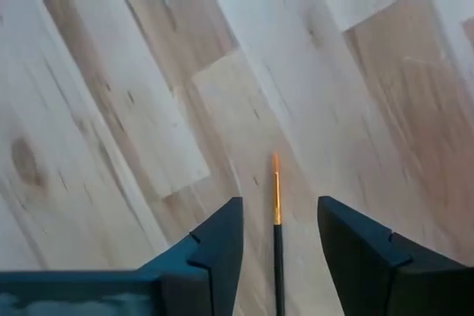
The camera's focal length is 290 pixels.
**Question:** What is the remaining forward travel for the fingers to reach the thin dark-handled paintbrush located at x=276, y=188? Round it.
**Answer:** 4cm or so.

